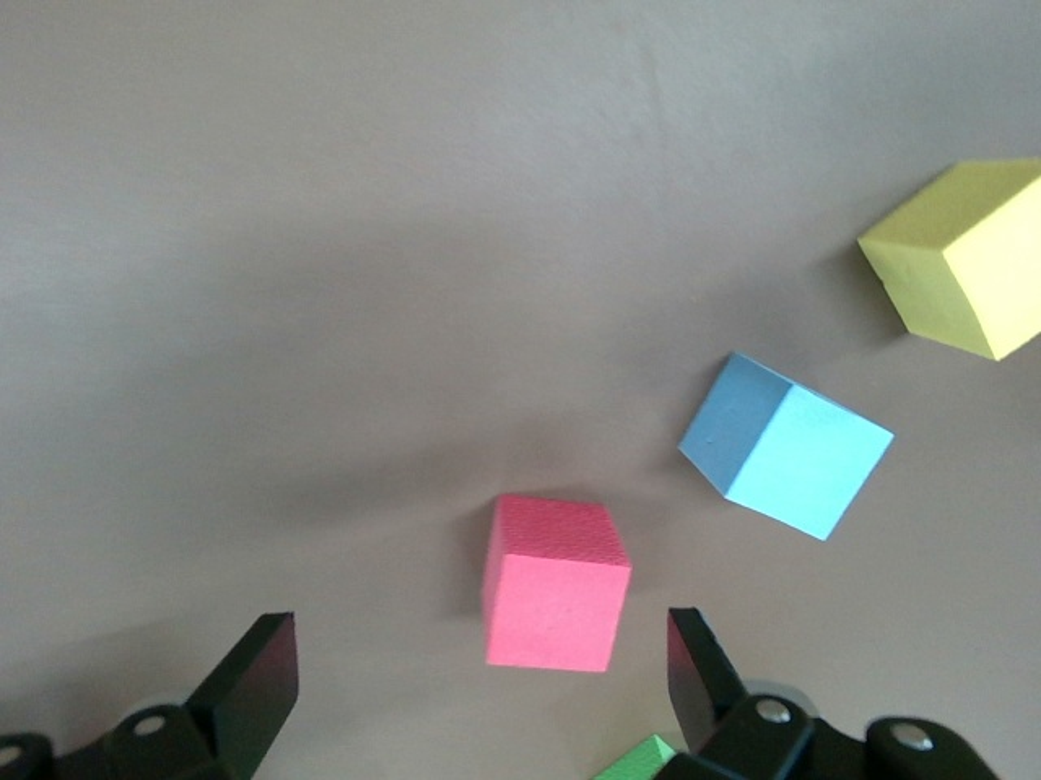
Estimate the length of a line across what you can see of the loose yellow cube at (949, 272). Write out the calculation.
Real size ~ 8.5 cm
Edge pixels: (949, 169), (949, 345)
Size in pixels = 345 - 169 = 176 px
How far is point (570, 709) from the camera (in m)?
0.387
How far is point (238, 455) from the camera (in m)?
0.318
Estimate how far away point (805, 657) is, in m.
0.392
